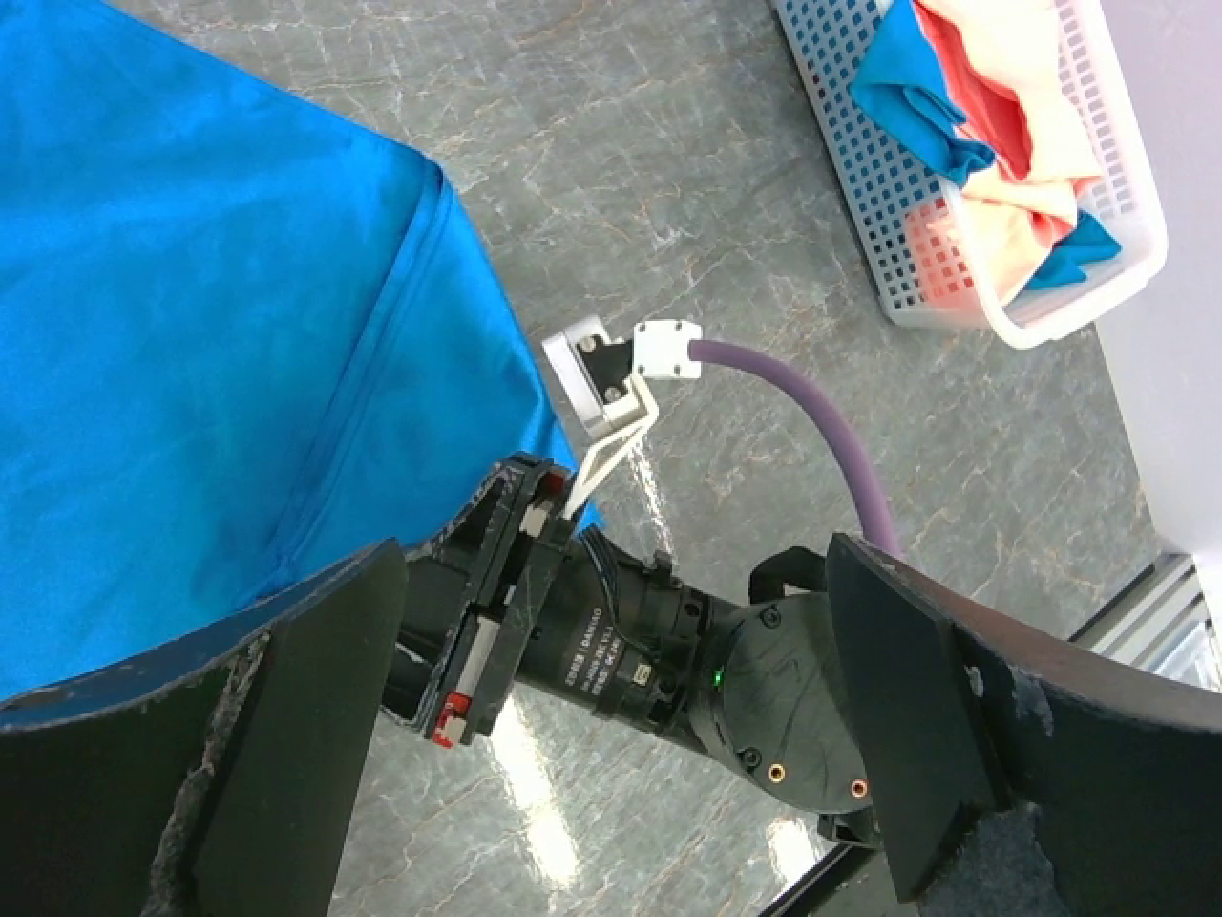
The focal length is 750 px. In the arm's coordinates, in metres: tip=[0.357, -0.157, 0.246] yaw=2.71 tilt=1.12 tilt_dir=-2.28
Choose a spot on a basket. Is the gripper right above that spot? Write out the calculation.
Basket: at (930, 277)
Going straight down, the gripper lands at: (436, 570)
Error right in the picture ≈ 0.339 m
Error up in the picture ≈ 0.197 m
Picture right, in the arm's axes = (cos(yaw), sin(yaw)) = (cos(2.71), sin(2.71)) = (-0.908, 0.418)
Picture up, in the arm's axes = (-sin(yaw), cos(yaw)) = (-0.418, -0.908)
Move = error right × picture right + error up × picture up = 0.339 × (-0.908, 0.418) + 0.197 × (-0.418, -0.908) = (-0.390, -0.037) m
New position = tip + move = (0.357, -0.157) + (-0.390, -0.037) = (-0.033, -0.194) m
Distance to move = √((-0.390)² + (-0.037)²) = 0.392 m
Lined up (within 0.02 m)? 0.392 ≥ 0.02, so no
